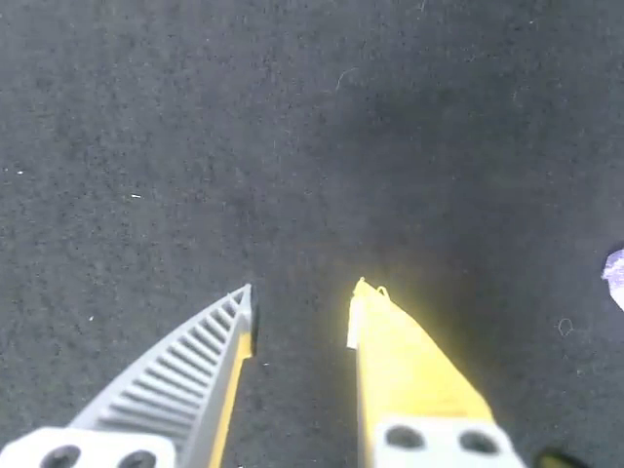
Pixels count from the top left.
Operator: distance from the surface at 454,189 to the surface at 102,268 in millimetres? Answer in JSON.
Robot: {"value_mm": 153}
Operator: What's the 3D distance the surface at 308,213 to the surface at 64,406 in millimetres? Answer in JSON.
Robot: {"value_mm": 145}
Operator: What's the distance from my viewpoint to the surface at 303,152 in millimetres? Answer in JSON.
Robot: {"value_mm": 181}
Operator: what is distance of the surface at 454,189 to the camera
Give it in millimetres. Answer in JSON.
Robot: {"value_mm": 187}
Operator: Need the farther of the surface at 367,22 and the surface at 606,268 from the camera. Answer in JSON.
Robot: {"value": "surface at 606,268"}
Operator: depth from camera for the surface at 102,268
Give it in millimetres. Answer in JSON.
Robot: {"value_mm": 190}
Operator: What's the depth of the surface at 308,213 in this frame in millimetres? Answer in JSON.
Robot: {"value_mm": 187}
